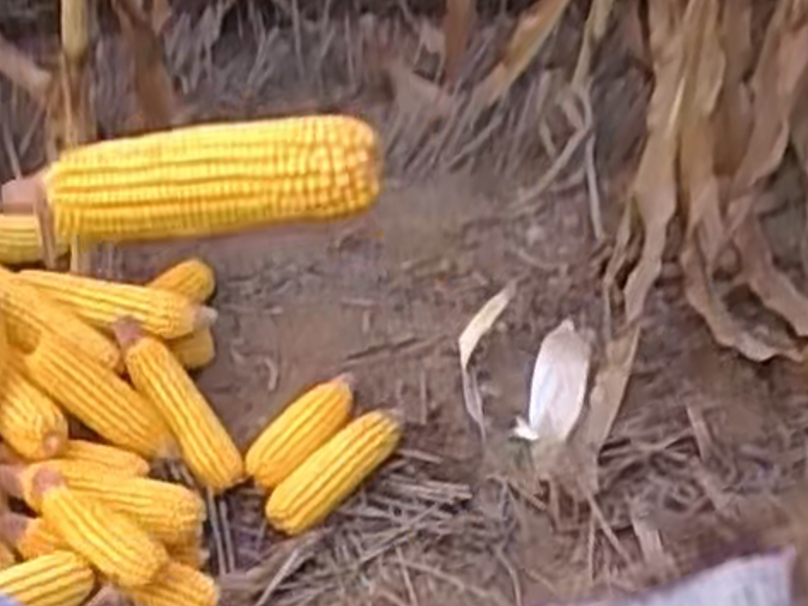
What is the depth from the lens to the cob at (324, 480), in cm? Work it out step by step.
Opposite edges: (272, 528), (396, 415)
Actual size parallel to the image plane ≈ 16.6 cm
Size in the image = √((396 − 272)² + (528 − 415)²) = 168 px
Focal length ≈ 1280 px
Depth = focal length × actual size / size in the image = 1280 × 16.6 / 168 = 126.5 cm
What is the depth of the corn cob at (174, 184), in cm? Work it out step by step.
Opposite edges: (11, 200), (381, 159)
Actual size parallel to the image plane ≈ 19.7 cm
Size in the image = √((381 − 11)² + (200 − 159)²) = 372 px
Depth = focal length × actual size / size in the image = 1280 × 19.7 / 372 = 67.8 cm
